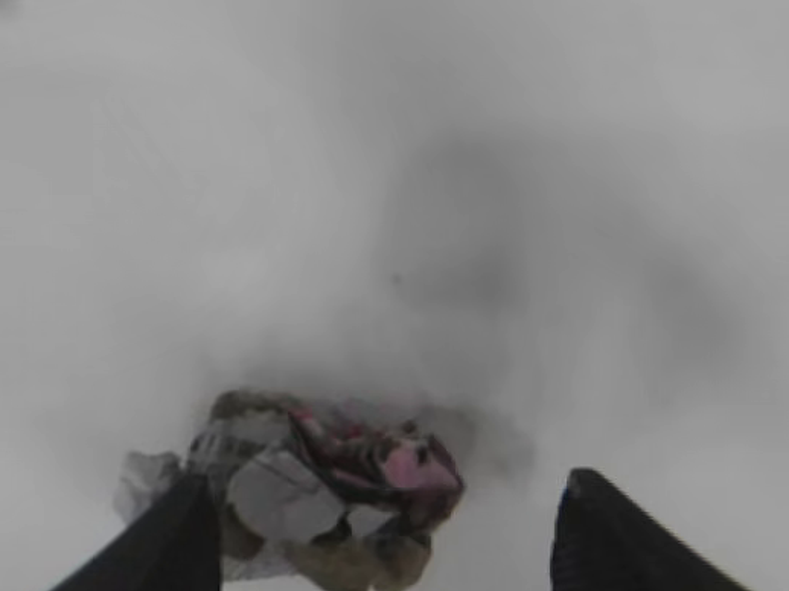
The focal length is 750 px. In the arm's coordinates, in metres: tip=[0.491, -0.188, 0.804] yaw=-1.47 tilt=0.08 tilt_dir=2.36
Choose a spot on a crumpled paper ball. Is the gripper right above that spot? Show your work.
Crumpled paper ball: at (302, 512)
Spot straight below the gripper: (381, 493)
Offset right in the picture ≈ -0.013 m
Offset up in the picture ≈ -0.001 m
Picture right, in the arm's axes = (cos(yaw), sin(yaw)) = (cos(-1.47), sin(-1.47)) = (0.101, -0.995)
Picture up, in the arm's axes = (-sin(yaw), cos(yaw)) = (0.995, 0.101)
Move = offset right × picture right + offset up × picture up = -0.013 × (0.101, -0.995) + (-0.001) × (0.995, 0.101) = (-0.002, 0.013) m
New position = tip + move = (0.491, -0.188) + (-0.002, 0.013) = (0.489, -0.175) m
Length of the move = √((-0.002)² + 0.013²) = 0.013 m
Lined up (within 0.02 m)? 0.013 < 0.02, so yes
